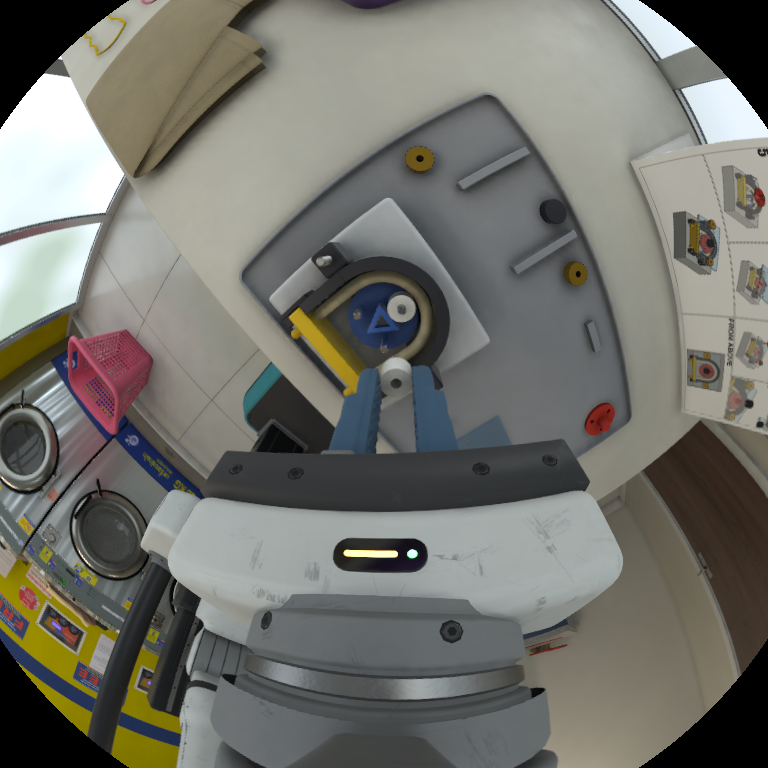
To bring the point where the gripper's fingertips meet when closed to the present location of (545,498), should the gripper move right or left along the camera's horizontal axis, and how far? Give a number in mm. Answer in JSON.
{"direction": "right", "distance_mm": 32}

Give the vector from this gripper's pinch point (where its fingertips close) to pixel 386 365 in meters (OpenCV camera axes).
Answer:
(-0.006, -0.010, 0.001)

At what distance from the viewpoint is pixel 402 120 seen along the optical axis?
16.8 centimetres

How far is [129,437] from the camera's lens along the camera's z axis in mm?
1301

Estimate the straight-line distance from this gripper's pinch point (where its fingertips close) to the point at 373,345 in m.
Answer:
0.061

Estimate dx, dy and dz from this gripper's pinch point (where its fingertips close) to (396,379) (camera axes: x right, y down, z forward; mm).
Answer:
(0, -2, 8)

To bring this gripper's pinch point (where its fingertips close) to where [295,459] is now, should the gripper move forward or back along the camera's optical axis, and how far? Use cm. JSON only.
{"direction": "back", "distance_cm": 8.6}

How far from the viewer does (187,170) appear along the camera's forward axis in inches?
7.20

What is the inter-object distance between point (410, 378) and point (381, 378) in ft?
0.054

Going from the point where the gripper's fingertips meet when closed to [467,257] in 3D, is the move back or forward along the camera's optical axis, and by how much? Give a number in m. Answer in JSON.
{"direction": "forward", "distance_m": 0.063}

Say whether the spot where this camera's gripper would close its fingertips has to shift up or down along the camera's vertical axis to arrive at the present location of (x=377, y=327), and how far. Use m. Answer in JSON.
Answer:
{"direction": "up", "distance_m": 0.039}

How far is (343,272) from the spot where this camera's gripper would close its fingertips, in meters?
0.077

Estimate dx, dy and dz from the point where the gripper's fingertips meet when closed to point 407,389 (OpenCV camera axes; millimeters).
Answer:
(6, 4, -2)

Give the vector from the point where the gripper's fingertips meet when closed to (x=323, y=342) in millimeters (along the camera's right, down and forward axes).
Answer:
(-50, -28, 27)

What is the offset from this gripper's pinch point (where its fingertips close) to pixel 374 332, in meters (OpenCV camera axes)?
(-0.014, -0.035, 0.029)

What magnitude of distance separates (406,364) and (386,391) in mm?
20

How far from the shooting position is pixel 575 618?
1.127m

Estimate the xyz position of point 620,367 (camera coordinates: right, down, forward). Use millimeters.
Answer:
(303, -21, 265)

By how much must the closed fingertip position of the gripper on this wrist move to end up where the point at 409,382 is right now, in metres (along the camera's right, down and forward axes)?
(0.007, 0.000, -0.004)

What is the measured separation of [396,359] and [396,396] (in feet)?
0.073
